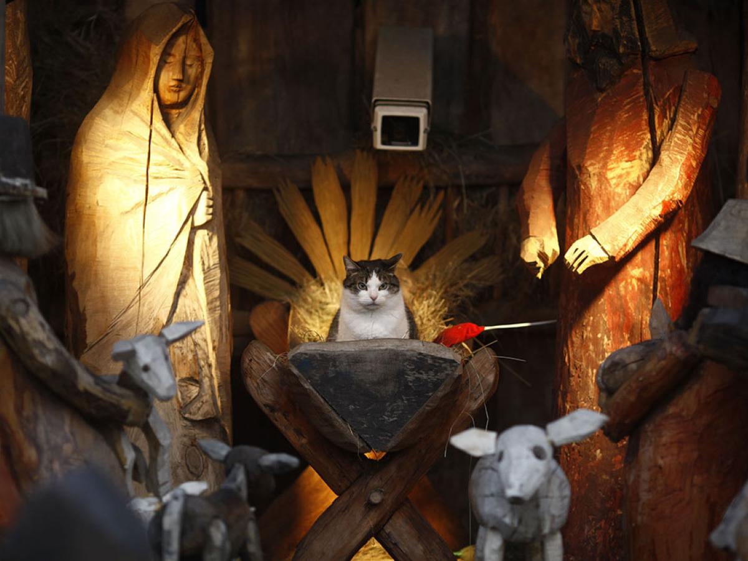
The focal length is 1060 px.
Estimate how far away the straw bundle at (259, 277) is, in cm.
506.2
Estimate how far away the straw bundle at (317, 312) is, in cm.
487.9
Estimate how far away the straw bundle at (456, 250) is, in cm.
509.4
